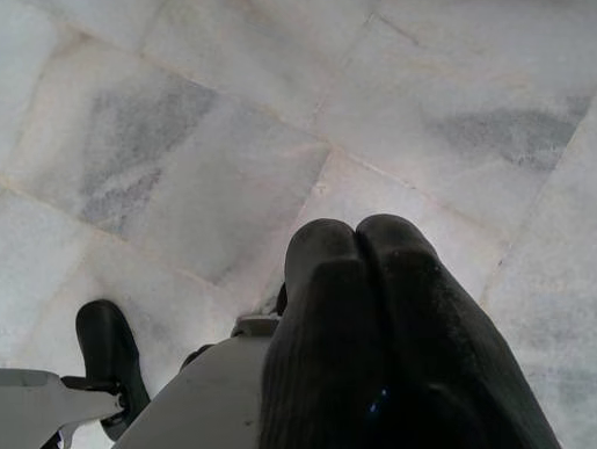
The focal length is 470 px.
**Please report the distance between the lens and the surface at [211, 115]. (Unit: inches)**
25.0

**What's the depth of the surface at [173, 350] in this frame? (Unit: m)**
0.639

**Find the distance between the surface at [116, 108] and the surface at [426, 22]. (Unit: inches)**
17.0

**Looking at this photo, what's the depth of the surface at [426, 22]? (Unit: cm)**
61.1

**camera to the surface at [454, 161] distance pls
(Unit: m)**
0.618

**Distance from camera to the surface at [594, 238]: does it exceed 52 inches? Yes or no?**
No

